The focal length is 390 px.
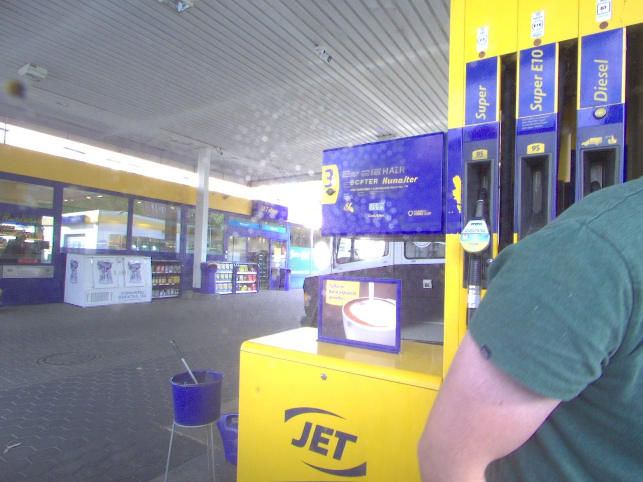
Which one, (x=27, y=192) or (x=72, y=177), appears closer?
(x=72, y=177)

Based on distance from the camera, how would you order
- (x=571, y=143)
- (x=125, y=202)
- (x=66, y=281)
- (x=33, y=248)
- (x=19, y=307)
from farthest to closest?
(x=125, y=202)
(x=33, y=248)
(x=66, y=281)
(x=19, y=307)
(x=571, y=143)

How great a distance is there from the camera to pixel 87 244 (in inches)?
423

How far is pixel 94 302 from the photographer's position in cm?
947

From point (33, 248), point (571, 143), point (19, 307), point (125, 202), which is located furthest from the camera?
point (125, 202)

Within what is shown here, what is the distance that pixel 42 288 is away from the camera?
30.7ft

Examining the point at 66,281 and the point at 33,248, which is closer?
the point at 66,281

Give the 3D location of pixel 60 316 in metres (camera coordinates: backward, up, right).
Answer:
(-8.00, -1.49, -5.36)

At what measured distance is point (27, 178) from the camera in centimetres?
908

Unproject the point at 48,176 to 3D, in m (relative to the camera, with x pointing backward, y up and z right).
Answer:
(-9.37, 1.47, -6.51)

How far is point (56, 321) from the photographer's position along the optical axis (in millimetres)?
7511

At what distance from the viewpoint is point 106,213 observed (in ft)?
50.9

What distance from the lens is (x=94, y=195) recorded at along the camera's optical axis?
1158 centimetres

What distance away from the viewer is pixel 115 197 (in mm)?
11623

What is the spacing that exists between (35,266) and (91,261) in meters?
1.23

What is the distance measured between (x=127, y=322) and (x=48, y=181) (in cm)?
423

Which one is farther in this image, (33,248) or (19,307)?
(33,248)

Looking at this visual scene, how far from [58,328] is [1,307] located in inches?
103

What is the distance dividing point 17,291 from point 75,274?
1194 millimetres

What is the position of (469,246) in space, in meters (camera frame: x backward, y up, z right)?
(-1.20, -0.02, 0.45)

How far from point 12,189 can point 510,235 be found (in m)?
13.5

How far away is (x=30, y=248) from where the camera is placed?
1109cm

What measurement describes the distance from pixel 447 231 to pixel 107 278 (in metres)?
10.3
